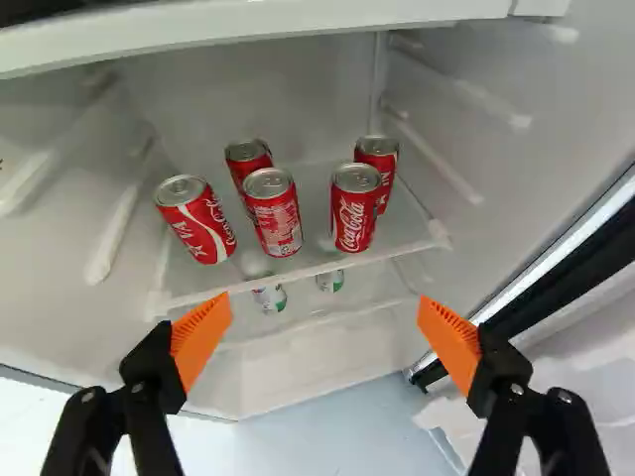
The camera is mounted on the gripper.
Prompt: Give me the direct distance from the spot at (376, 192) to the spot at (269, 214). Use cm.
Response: 11.7 cm.

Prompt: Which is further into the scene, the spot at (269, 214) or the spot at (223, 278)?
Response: The spot at (223, 278).

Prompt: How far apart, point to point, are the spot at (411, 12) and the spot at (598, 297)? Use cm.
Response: 25.2 cm.

